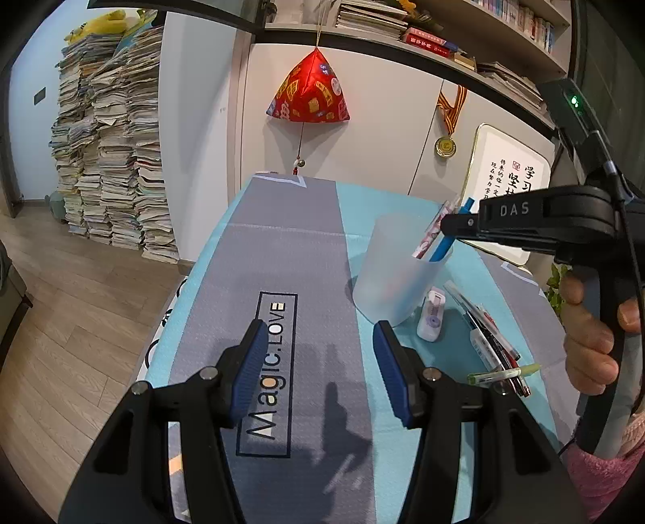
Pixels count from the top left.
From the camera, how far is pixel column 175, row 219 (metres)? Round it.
0.73 meters
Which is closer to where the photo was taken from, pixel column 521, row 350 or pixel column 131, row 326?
Pixel column 521, row 350
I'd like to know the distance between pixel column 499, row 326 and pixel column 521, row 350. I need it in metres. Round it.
0.05 meters
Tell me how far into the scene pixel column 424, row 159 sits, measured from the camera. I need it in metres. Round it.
0.64 meters
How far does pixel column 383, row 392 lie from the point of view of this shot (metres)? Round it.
0.19 meters
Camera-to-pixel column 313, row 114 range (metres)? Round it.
0.48 meters
